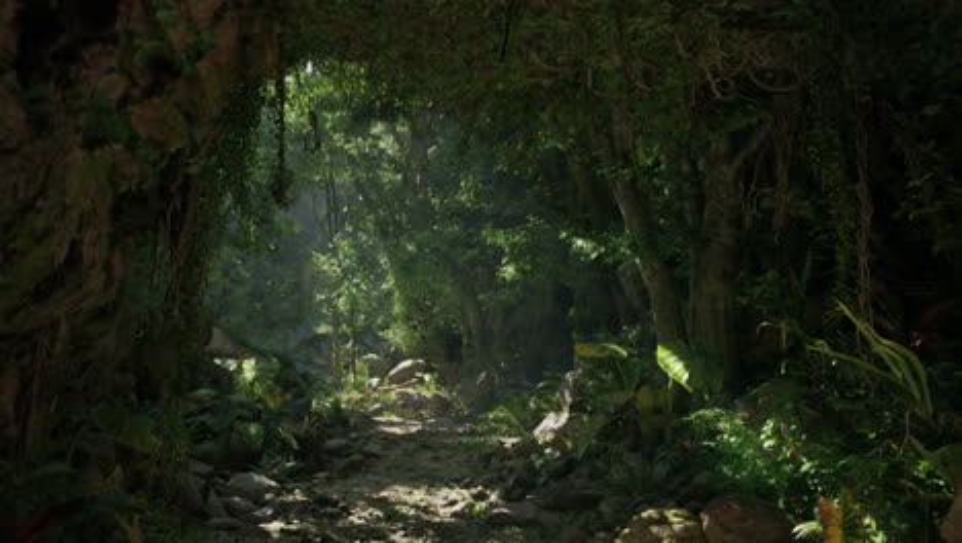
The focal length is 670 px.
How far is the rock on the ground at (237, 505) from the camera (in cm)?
662.1
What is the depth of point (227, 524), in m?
5.95
